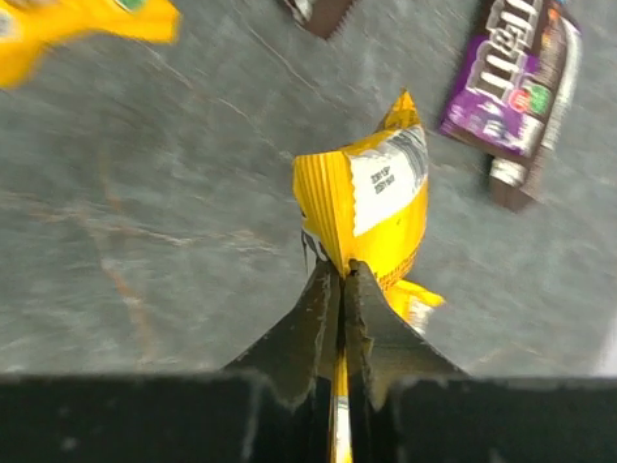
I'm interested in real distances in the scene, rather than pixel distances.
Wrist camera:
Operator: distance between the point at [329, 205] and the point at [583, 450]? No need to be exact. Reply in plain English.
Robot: That's roughly 107mm.
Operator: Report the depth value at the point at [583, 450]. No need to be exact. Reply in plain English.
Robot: That's 31mm.
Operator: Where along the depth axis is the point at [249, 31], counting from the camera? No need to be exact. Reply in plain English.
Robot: Roughly 222mm.
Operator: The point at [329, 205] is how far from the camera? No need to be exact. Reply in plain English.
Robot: Looks like 135mm.
